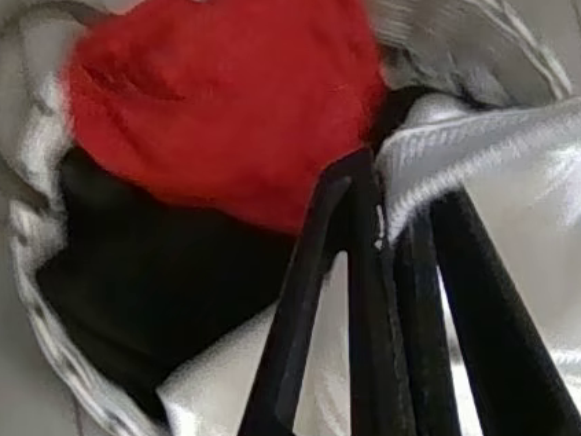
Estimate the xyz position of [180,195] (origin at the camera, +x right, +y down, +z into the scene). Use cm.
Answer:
(-6.8, -1.4, 54.8)

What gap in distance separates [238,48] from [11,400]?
46.5 cm

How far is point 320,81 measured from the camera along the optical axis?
1.757 ft

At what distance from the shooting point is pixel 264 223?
0.55 metres

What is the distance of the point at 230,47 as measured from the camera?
0.53 m

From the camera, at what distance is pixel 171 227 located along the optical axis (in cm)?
54.9

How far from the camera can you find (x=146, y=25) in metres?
0.55

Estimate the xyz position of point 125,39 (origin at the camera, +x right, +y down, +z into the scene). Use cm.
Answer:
(-10.3, -11.1, 55.3)

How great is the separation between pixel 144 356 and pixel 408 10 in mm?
308

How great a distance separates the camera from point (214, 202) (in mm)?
549

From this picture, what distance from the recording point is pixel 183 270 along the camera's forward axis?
0.54 m

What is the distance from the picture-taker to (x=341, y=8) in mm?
542

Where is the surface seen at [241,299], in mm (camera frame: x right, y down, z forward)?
(-31, 49, 544)

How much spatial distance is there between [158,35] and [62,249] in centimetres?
14.3

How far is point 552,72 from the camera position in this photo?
0.60 meters

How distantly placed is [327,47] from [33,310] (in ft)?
0.77
